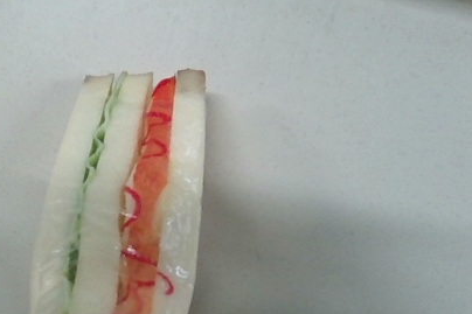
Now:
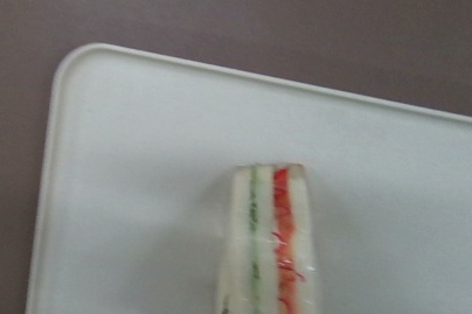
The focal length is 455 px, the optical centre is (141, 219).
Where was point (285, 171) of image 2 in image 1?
[172, 82]
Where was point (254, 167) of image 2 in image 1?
[115, 77]
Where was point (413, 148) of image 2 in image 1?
[378, 46]
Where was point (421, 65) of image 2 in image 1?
out of view
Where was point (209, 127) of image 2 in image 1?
[46, 10]
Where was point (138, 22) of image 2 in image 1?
out of view
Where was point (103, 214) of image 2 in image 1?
out of view
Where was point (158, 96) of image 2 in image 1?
out of view
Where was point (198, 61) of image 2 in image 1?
out of view
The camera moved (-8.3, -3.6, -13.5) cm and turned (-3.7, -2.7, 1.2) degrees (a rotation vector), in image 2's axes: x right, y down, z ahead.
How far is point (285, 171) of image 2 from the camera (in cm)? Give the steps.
In image 1: (172, 82)
Lens distortion: small
Without the rotation = (172, 82) rotated by (3.7, 2.7, -1.2) degrees = (191, 48)
Shift in y = 48 − 171 = -123 px
Pixels from centre = 48 − 219 = -171 px
Depth = (focal length × move down − pixels from centre × move ahead) / shift = (455 × (-3.6) − (-171) × (-13.5)) / (-123) = (-1638 − 2308.5) / (-123) = -3946.5 / (-123) = 32.1 cm
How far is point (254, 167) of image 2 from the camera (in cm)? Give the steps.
In image 1: (115, 77)
Lens distortion: small
Without the rotation = (115, 77) rotated by (3.7, 2.7, -1.2) degrees = (133, 45)
Shift in y = 45 − 167 = -122 px
Pixels from centre = 45 − 219 = -174 px
Depth = (focal length × move down − pixels from centre × move ahead) / shift = (455 × (-3.6) − (-174) × (-13.5)) / (-122) = (-1638 − 2349) / (-122) = -3987 / (-122) = 32.7 cm
